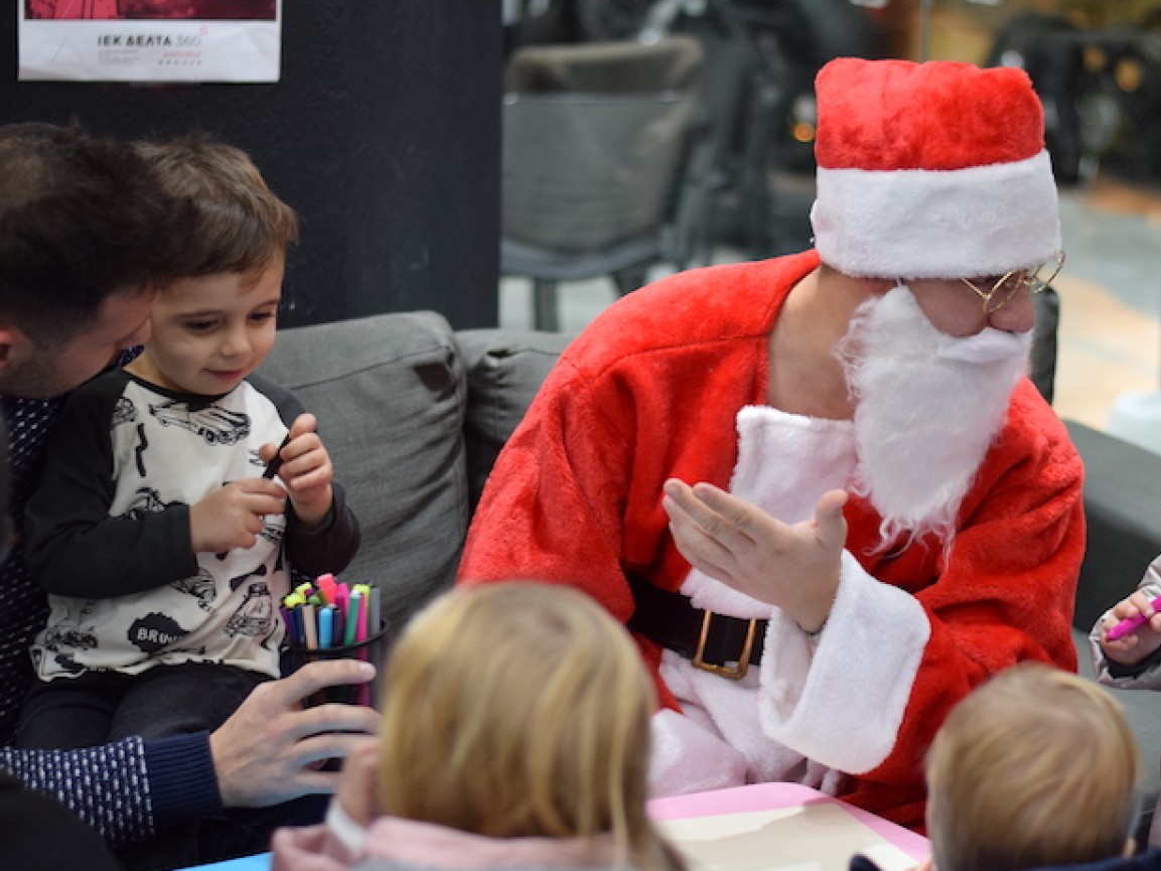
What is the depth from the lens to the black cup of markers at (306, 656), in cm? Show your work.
Edge pixels: (283, 664), (382, 664)
Physical size across the line of sight ≈ 8.7 cm
Apparent size = 382 - 283 = 99 px
Focal length ≈ 3520 px
Distance = focal length * physical size / apparent size = 3520 * 8.7 / 99 = 309.3 cm
